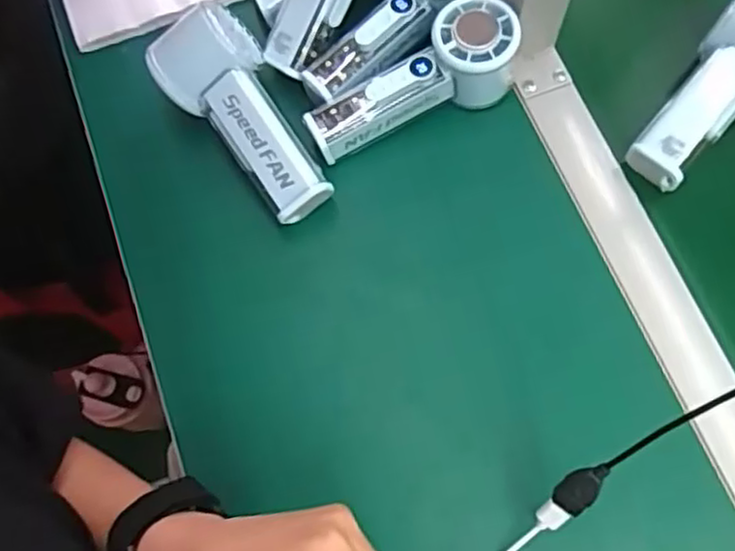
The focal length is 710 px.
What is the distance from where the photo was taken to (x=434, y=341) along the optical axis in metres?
0.472

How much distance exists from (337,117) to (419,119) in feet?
0.210

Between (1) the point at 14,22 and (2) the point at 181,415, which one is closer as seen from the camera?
(2) the point at 181,415

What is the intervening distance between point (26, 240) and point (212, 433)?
1.203ft

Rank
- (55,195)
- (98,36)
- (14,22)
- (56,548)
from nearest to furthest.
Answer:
(56,548)
(98,36)
(14,22)
(55,195)

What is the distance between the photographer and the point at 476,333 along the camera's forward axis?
470 millimetres

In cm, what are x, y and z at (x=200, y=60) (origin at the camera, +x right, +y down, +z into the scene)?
(-10.9, -14.1, 46.2)

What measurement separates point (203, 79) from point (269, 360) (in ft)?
0.626

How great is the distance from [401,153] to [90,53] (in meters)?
0.247

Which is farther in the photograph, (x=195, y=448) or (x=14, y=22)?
(x=14, y=22)

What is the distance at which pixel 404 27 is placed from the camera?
48.0cm

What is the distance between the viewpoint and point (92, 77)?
0.530 meters

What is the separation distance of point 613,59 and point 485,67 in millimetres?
713

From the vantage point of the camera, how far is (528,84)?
50.5 centimetres

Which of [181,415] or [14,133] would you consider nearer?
[181,415]

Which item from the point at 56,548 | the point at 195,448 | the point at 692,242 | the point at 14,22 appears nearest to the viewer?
the point at 56,548

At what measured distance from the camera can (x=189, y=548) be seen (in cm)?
33.1

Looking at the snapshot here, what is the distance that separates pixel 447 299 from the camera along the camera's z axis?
47.5 centimetres

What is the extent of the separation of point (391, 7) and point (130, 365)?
686 millimetres

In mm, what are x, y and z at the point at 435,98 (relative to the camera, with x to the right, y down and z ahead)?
(47, -122, 477)

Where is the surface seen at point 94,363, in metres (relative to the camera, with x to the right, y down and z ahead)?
(-0.365, 0.118, 0.973)

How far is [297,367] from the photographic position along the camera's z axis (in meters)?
0.477

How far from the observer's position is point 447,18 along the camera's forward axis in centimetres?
46.1
